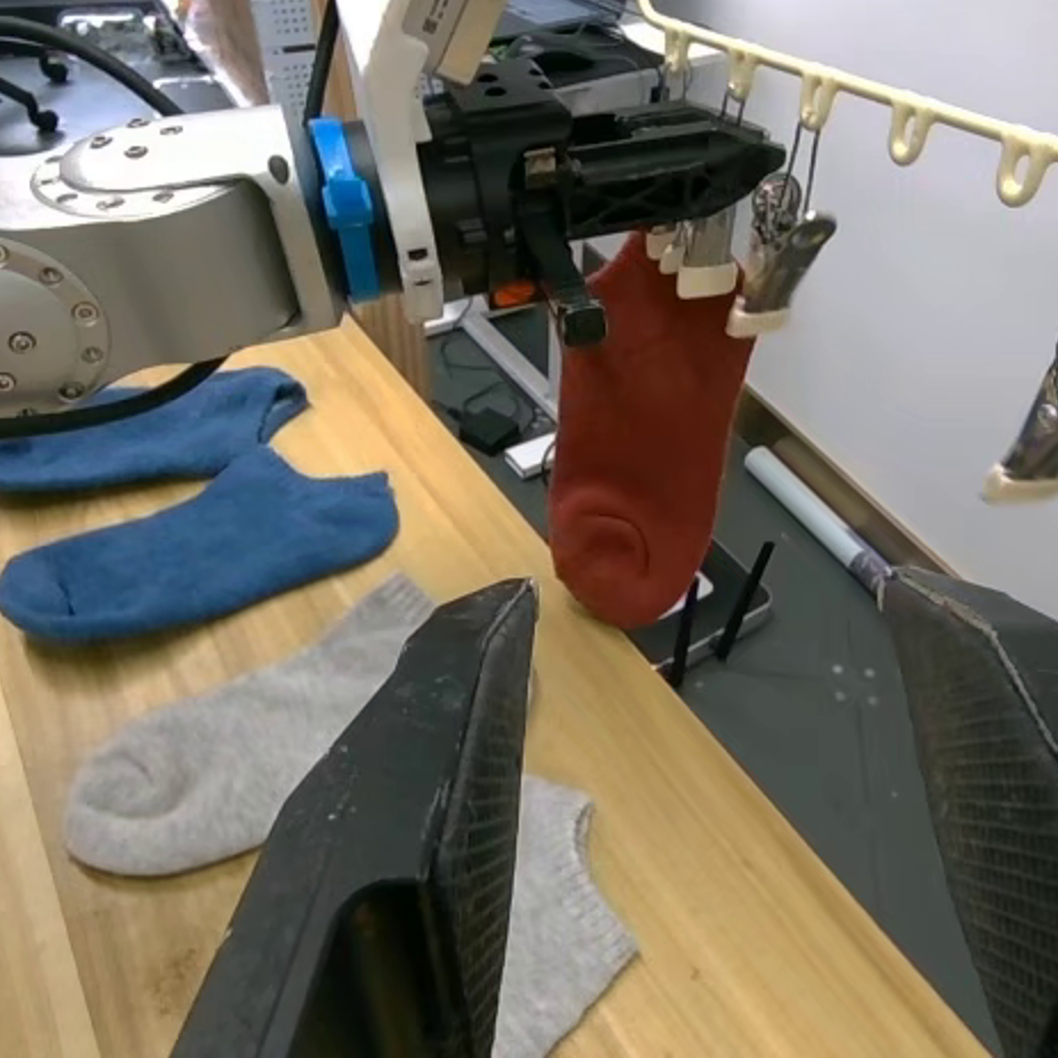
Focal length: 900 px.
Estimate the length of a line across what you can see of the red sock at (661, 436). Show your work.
Real size ~ 7.8 cm
Endpoints: (561, 415), (726, 451)
Size in the image = sqrt((726 - 561)**2 + (451 - 415)**2) = 169 px
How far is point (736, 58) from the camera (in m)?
0.312
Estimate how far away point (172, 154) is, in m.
0.234
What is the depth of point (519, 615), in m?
0.093
